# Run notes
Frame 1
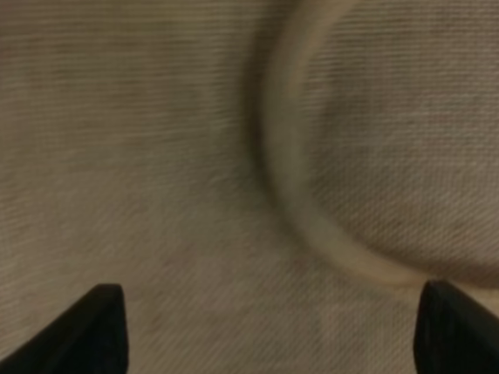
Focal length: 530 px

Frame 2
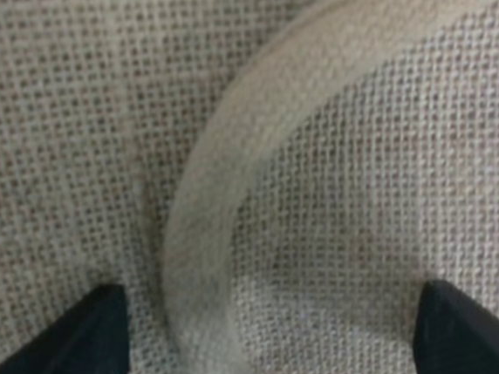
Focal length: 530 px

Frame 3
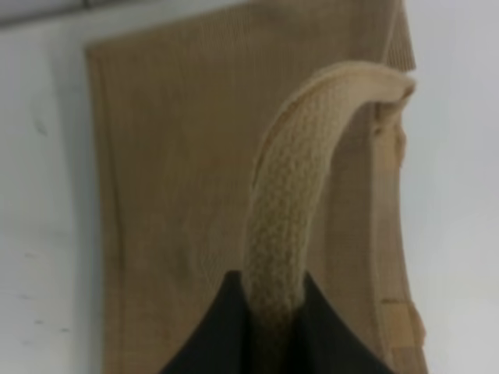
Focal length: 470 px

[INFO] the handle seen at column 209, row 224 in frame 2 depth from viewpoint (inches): 4.4
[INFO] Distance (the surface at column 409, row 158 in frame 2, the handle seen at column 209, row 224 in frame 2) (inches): 1.7
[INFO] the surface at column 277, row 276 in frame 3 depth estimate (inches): 3.4
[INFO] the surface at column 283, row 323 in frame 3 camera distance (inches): 3.4
